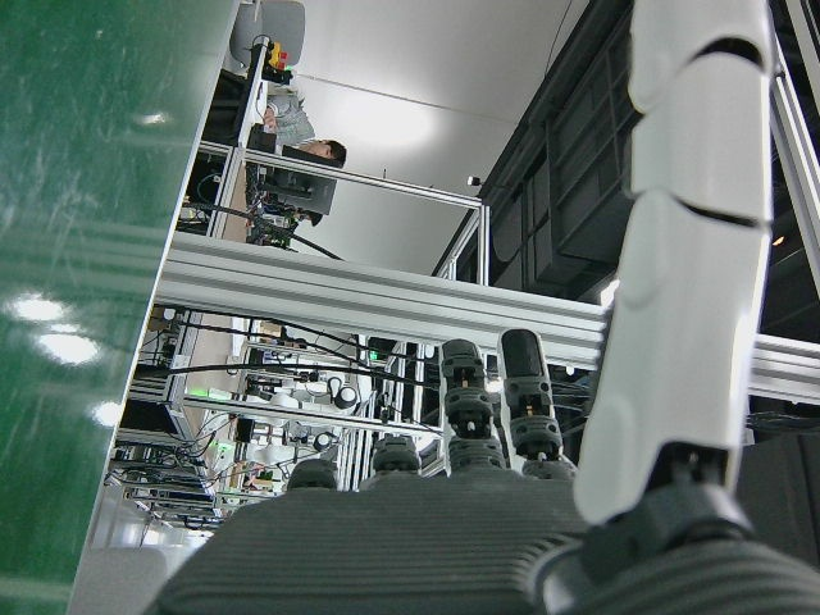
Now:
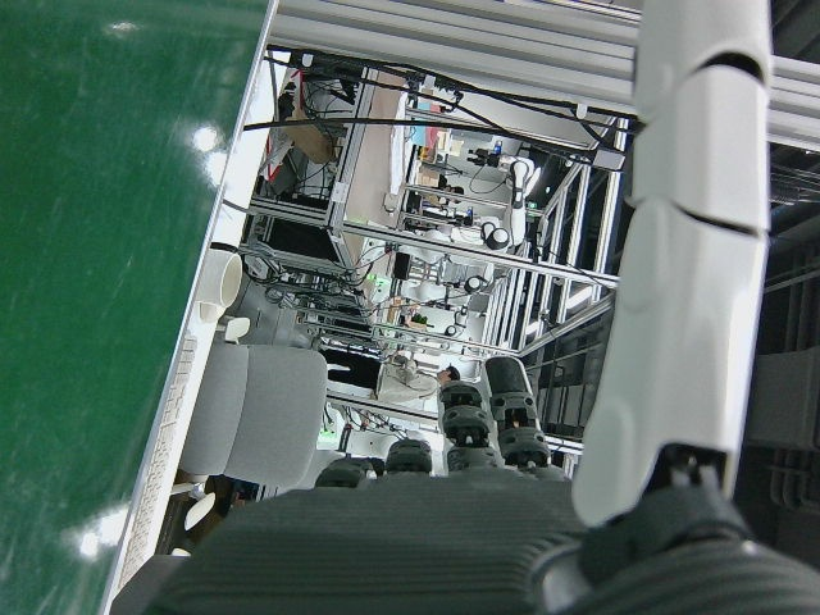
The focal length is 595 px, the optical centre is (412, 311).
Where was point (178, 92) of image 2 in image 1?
[67, 461]
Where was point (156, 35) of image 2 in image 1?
[54, 428]
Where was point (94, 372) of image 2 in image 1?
out of view
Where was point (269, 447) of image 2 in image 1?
out of view
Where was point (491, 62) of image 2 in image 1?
[347, 315]
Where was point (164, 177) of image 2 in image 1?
[48, 548]
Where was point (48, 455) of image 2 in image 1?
out of view
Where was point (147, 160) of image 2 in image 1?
[36, 547]
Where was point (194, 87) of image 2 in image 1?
[80, 443]
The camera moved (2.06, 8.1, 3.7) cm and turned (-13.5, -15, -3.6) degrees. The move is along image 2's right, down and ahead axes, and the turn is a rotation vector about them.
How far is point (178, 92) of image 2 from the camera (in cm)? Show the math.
Same point in image 1: (67, 461)
Lens distortion: small
Without the rotation = (67, 461) rotated by (13.5, 15, 3.6) degrees = (254, 295)
Parallax in y = 295 − 92 = 203 px
Pixels from centre = 295 − 311 = -16 px
Depth = (focal length × move down − pixels from centre × move ahead) / parallax = (595 × 8.1 − (-16) × 3.7) / 203 = (4819.5 − (-59.2)) / 203 = 4878.7 / 203 = 24.0 cm
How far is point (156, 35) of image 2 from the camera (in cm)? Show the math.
Same point in image 1: (54, 428)
Lens distortion: small
Without the rotation = (54, 428) rotated by (13.5, 15, 3.6) degrees = (243, 265)
Parallax in y = 265 − 35 = 230 px
Pixels from centre = 265 − 311 = -46 px
Depth = (focal length × move down − pixels from centre × move ahead) / parallax = (595 × 8.1 − (-46) × 3.7) / 230 = (4819.5 − (-170.2)) / 230 = 4989.7 / 230 = 21.7 cm
